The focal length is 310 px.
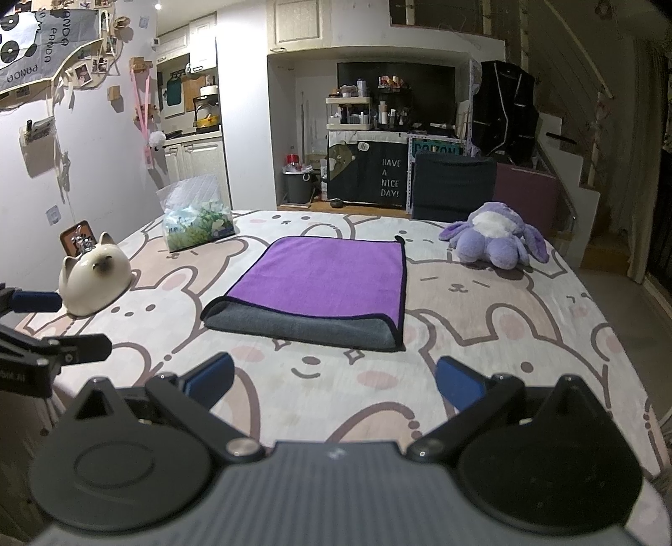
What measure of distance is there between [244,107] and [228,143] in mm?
331

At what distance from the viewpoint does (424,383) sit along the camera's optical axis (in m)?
0.352

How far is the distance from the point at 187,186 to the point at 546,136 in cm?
220.5

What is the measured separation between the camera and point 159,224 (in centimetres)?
83.6

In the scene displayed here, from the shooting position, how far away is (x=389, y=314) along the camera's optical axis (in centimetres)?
46.0

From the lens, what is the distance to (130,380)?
13.63 inches

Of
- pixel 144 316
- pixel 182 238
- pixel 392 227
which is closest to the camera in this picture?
pixel 144 316

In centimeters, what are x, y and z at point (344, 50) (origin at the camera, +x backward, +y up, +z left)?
(-174.5, 165.3, -6.3)

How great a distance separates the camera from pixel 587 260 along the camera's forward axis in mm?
1991

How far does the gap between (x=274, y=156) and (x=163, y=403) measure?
2429 millimetres

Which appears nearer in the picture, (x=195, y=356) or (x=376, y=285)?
(x=195, y=356)

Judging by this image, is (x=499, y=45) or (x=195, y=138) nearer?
(x=499, y=45)

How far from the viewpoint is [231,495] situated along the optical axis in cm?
4.2

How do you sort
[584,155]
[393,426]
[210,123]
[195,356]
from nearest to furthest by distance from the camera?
[393,426]
[195,356]
[584,155]
[210,123]

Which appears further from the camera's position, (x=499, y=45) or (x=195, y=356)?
(x=499, y=45)

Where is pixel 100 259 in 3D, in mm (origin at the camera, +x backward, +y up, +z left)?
(-473, 49, 450)

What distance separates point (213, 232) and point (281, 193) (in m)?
1.845

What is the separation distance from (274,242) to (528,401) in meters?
0.645

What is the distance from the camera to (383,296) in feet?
1.640

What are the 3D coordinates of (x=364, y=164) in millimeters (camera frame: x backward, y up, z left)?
(-2186, 895, -215)

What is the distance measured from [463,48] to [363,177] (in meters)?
1.232

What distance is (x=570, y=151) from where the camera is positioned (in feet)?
5.315

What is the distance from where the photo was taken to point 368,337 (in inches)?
15.87
